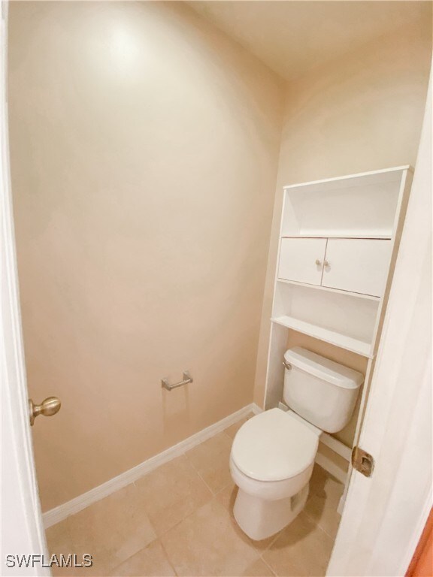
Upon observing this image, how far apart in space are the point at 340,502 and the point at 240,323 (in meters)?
1.15

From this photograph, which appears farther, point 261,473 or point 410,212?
point 261,473

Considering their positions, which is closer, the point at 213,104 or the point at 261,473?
the point at 261,473

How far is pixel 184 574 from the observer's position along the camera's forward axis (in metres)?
1.01

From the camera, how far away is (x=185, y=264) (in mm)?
1333

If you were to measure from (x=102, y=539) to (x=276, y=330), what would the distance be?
1427 millimetres

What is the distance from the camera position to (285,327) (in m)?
1.63

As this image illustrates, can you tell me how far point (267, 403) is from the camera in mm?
1654

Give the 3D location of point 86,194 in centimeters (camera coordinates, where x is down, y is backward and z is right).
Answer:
(-41, -99, -57)

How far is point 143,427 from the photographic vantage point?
1382 millimetres

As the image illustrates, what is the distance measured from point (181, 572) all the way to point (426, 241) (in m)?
1.57

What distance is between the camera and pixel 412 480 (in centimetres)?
41

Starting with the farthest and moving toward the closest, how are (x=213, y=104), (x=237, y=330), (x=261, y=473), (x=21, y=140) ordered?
(x=237, y=330) > (x=213, y=104) > (x=261, y=473) > (x=21, y=140)

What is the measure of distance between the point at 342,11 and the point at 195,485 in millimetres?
2577

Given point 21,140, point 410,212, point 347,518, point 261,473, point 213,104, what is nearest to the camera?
point 410,212

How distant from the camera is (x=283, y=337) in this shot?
1630 mm

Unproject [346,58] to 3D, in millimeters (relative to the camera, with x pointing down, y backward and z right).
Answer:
(-1255, -1248, 709)

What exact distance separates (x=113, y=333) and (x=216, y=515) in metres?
1.13

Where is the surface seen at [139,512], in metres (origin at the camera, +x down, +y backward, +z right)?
(1.21, -1.23, -0.42)

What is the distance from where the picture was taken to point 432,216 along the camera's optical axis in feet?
1.21

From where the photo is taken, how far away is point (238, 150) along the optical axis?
1.39 m

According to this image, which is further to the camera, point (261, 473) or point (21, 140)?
point (261, 473)

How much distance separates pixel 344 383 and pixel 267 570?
91cm
